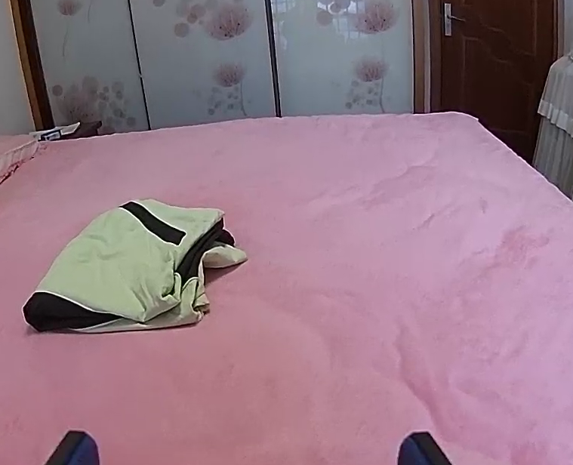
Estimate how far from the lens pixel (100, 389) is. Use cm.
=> 49.9 cm
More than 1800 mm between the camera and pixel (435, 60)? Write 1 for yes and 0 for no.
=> 1
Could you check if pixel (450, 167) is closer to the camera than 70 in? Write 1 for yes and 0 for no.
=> 1
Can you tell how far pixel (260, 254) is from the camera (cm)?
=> 77.8 cm
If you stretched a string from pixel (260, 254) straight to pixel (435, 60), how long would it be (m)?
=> 2.475 m
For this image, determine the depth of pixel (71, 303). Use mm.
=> 607 mm
